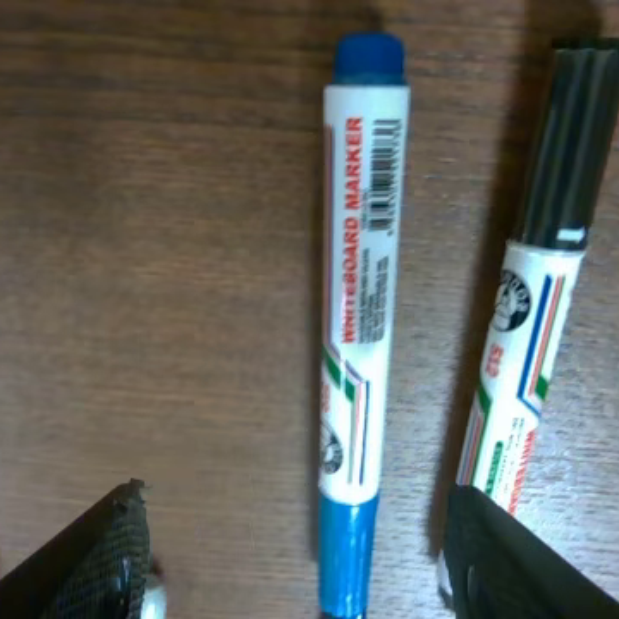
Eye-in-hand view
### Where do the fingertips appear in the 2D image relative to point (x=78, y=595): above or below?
above

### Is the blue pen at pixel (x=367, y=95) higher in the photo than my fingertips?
yes

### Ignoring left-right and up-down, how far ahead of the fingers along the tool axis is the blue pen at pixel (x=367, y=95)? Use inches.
1.4 inches

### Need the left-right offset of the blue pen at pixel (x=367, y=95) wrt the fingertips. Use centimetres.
1.2 centimetres to the right

